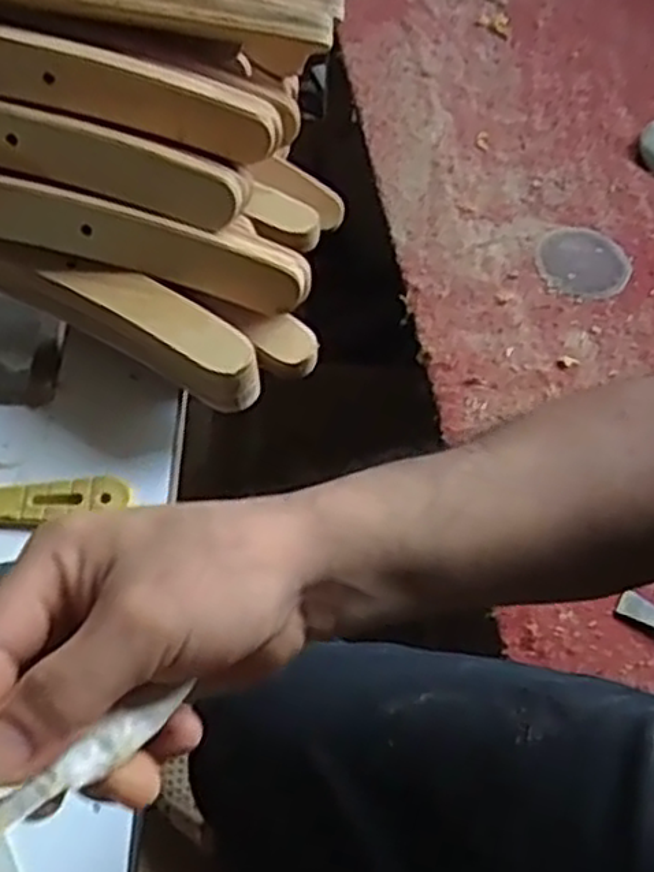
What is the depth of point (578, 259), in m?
0.876
